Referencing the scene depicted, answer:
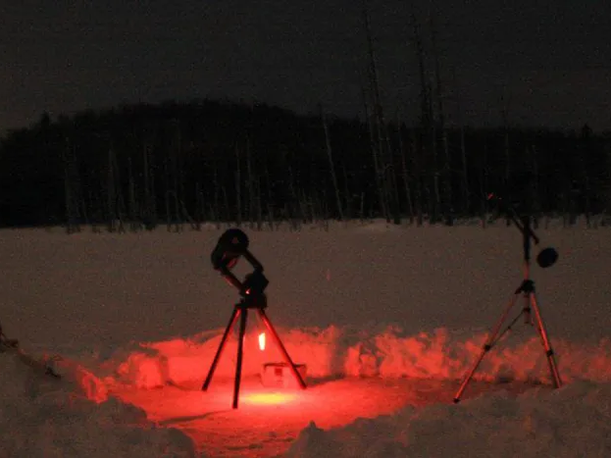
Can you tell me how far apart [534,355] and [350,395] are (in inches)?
66.4

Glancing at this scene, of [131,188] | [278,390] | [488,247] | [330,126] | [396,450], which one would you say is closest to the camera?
[396,450]

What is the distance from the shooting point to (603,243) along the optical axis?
37.8ft

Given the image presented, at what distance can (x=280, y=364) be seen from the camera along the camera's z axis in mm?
6152

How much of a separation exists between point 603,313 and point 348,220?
8828 millimetres

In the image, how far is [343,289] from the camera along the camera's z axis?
37.1 ft

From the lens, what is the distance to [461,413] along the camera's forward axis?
12.9 feet

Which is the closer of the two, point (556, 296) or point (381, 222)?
point (556, 296)

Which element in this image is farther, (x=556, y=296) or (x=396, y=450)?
(x=556, y=296)

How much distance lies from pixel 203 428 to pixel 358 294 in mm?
6130

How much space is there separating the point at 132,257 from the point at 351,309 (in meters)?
5.59

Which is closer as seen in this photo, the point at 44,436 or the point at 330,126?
the point at 44,436

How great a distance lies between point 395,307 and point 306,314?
4.12 ft

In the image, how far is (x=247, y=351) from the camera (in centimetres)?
691

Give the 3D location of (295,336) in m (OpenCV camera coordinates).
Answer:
(-0.09, 1.01, 7.00)

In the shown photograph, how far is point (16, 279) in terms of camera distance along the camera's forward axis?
43.5 feet

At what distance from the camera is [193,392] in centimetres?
617

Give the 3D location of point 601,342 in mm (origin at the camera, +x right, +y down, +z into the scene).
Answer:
(2537, 975, 6262)

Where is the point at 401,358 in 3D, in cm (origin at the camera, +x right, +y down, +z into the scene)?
(86, 115, 659)

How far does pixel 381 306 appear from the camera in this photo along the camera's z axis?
403 inches

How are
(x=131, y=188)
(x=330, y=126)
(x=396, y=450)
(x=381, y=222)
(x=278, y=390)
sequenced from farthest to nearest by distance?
(x=330, y=126) → (x=131, y=188) → (x=381, y=222) → (x=278, y=390) → (x=396, y=450)

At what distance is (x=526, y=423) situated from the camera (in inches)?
144

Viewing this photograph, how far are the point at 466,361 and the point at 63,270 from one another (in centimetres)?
930
